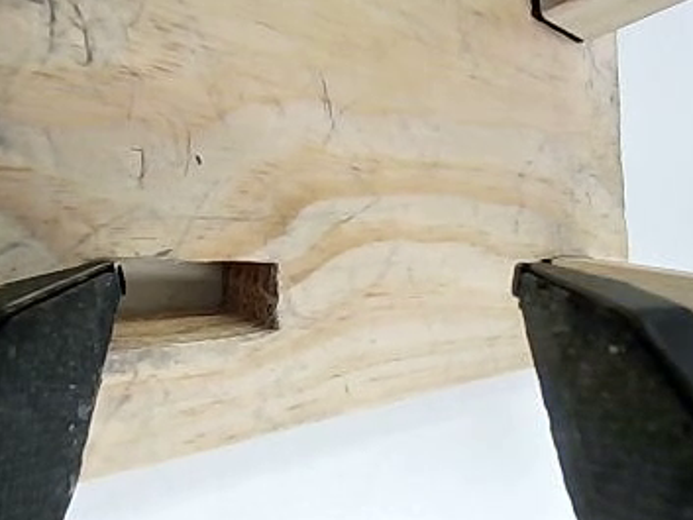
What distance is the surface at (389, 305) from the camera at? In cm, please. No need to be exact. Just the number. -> 15
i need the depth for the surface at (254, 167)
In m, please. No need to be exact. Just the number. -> 0.12
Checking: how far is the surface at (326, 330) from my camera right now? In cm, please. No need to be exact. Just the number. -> 13
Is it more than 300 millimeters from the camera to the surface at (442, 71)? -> No
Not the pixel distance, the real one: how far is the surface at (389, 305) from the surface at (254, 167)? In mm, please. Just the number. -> 51
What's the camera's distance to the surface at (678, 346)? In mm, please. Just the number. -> 65
